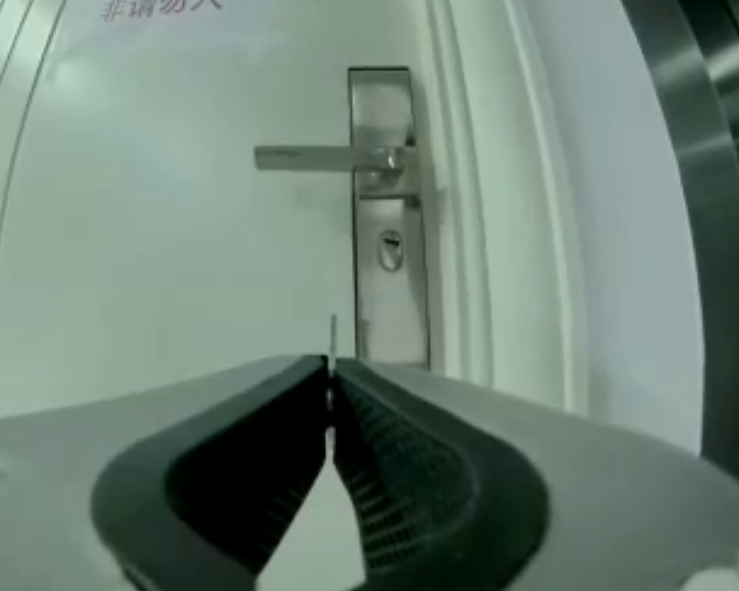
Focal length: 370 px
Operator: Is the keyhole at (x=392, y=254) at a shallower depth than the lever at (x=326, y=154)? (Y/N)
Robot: N.
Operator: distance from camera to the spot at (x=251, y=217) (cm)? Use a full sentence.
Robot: The z-distance from the camera to the spot at (x=251, y=217) is 35.2 centimetres.
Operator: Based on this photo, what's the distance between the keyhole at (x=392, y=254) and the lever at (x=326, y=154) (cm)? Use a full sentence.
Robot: The keyhole at (x=392, y=254) and the lever at (x=326, y=154) sit about 11.7 centimetres from each other.
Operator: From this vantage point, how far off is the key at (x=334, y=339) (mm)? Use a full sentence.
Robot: The estimated depth of the key at (x=334, y=339) from the camera is 357 millimetres.
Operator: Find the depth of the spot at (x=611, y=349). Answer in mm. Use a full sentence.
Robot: From where the picture was taken, the spot at (x=611, y=349) is about 350 millimetres away.
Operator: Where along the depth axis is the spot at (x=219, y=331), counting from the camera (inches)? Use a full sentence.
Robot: Relative to the camera, the spot at (x=219, y=331) sits at a depth of 13.9 inches.
